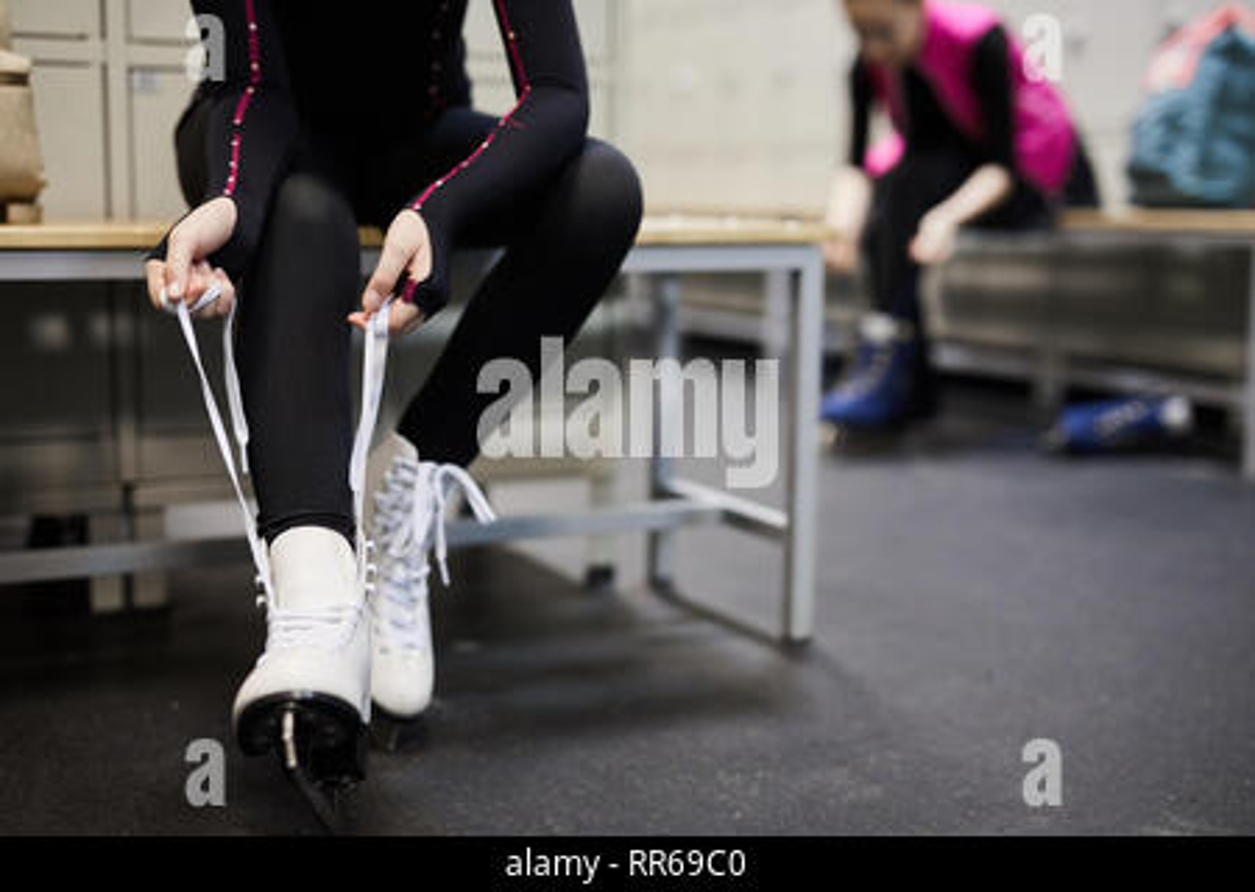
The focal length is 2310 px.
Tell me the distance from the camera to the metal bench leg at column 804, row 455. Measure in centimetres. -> around 248 cm
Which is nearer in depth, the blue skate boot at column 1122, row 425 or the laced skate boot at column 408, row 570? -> the laced skate boot
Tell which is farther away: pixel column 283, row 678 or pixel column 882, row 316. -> pixel column 882, row 316
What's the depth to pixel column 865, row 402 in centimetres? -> around 405 cm
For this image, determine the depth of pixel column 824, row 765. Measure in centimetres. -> around 213 cm
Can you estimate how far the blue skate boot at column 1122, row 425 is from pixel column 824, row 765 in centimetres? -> around 195 cm
